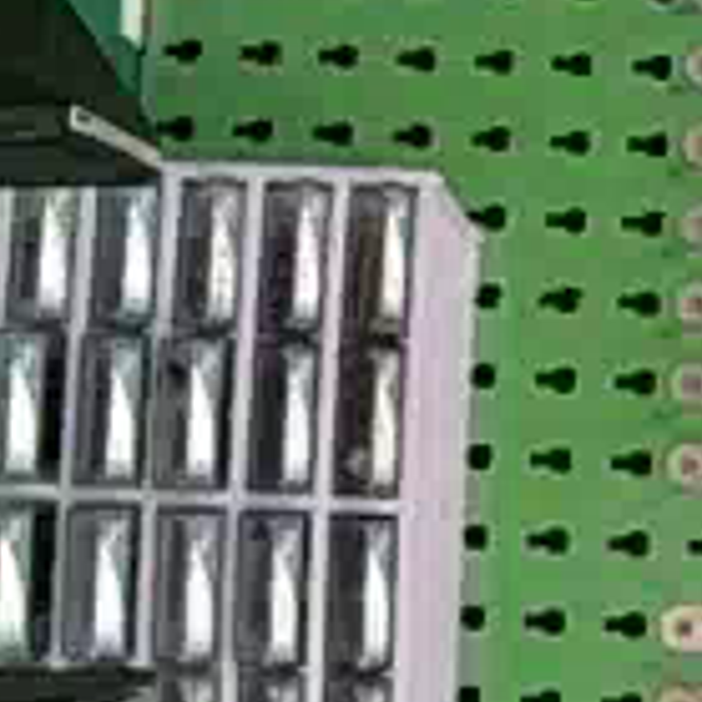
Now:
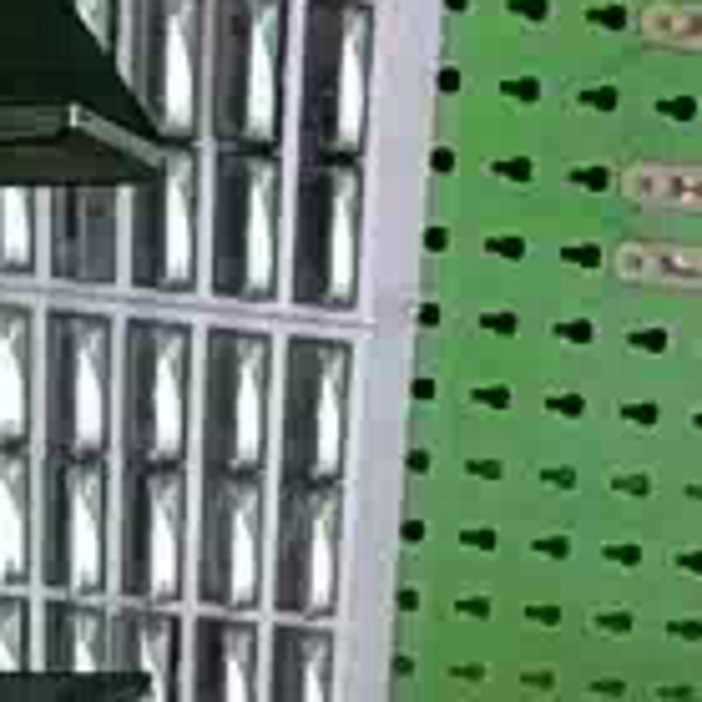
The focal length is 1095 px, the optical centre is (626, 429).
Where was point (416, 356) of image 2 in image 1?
out of view
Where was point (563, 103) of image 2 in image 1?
[593, 551]
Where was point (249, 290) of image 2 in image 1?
out of view
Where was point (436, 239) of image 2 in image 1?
[470, 700]
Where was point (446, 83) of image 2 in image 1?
[474, 536]
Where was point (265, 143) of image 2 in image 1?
[287, 665]
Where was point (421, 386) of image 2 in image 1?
out of view
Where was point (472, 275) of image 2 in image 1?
out of view
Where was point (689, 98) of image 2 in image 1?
out of view
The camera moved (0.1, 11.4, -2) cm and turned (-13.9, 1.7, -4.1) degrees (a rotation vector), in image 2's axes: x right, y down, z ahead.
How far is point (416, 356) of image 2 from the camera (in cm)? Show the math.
In image 1: out of view, so can't triangulate
Depth ≈ 71.5 cm
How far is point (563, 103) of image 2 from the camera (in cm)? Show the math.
In image 1: (593, 551)
Lens distortion: small
Corrected for the turn = (593, 551) rotated by (13.9, -1.7, 4.1) degrees = (561, 280)
Disparity in y = 280 - 103 = 177 px
Pixels from centre = 280 - 429 = -149 px
Depth = (focal length × move down - pixels from centre × move ahead) / disparity = (1095 × 11.4 - (-149) × (-2)) / 177 = (12483 - 298) / 177 = 12185 / 177 = 68.8 cm
